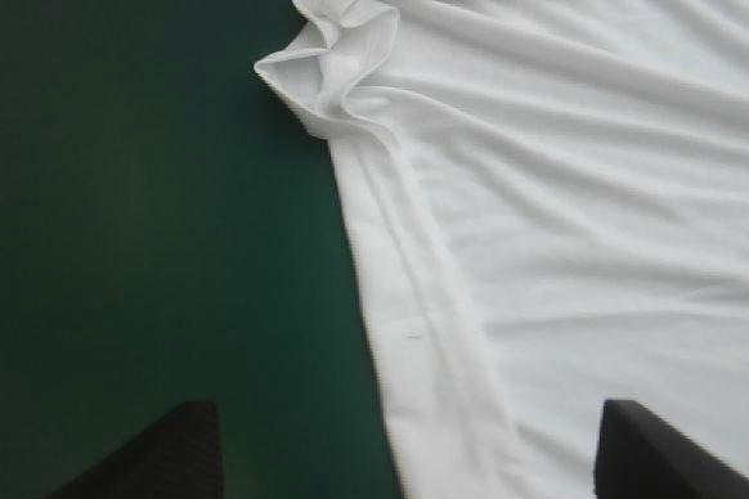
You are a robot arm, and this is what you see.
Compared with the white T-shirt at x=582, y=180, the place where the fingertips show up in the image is lower.
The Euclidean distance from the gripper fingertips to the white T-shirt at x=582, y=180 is 292 millimetres.
